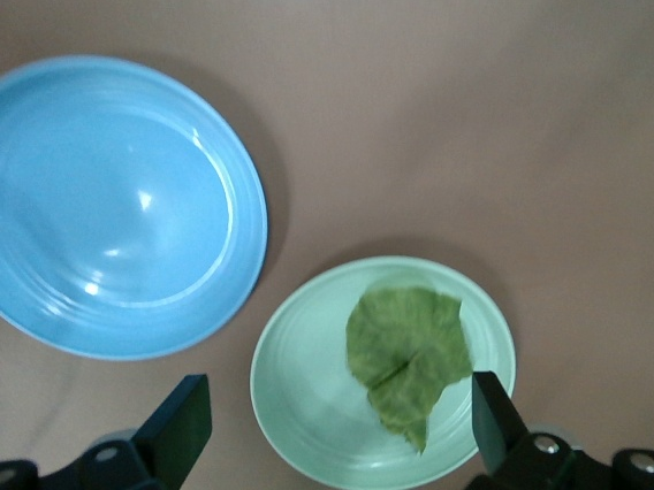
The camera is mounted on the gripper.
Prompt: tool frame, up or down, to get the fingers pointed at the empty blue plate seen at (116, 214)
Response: up

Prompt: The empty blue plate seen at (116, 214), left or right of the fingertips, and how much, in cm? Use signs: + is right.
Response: -15.8

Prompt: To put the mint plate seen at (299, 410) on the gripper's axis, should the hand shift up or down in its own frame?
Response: down

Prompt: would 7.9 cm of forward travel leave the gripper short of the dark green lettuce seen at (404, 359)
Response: yes

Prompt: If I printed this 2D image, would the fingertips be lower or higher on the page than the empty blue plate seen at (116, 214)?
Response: lower

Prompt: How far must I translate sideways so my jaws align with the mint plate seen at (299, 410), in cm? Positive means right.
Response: -4.4

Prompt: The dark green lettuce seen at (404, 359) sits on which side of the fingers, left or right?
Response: right

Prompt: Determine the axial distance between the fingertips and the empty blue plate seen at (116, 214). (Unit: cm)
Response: 14.1

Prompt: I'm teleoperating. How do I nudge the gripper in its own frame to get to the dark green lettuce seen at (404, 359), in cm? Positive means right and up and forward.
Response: [3.8, -6.8, 16.5]

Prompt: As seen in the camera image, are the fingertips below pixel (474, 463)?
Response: no

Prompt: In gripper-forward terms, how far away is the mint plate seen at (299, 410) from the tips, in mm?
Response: 174

